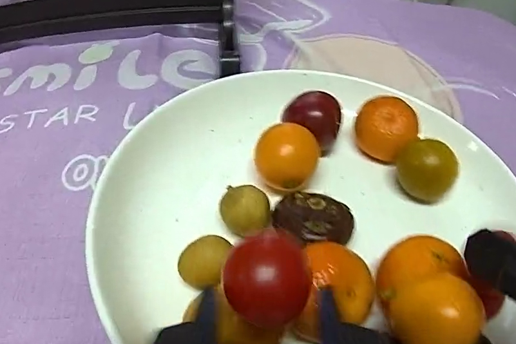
Input: how wide would u say the red tomato located at [265, 279] is
Measure in mm. No need to be exact.
Output: around 26 millimeters
Input: Pick the farther one: the green-yellow fruit located at [426, 169] or the black wooden stand located at [59, 11].
Output: the black wooden stand
Input: Tell me how far into the scene the white plate located at [162, 172] sits, measured from the camera. Measure in mm. No need to be exact.
Output: around 222 millimeters
